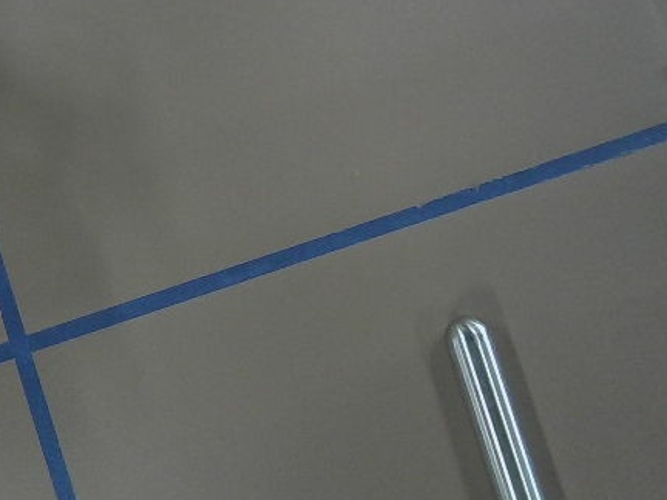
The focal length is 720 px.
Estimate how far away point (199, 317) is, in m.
0.40
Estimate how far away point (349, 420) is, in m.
0.39
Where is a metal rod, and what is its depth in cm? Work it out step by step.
Position in the image: (471, 346)
Opposite edges: (481, 445), (521, 432)
Apparent size = sqrt((521 - 481)^2 + (445 - 432)^2) = 42 px
Actual size: about 2.2 cm
Distance = focal length * actual size / apparent size = 720 * 2.2 / 42 = 37.7 cm
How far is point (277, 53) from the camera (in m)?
0.40
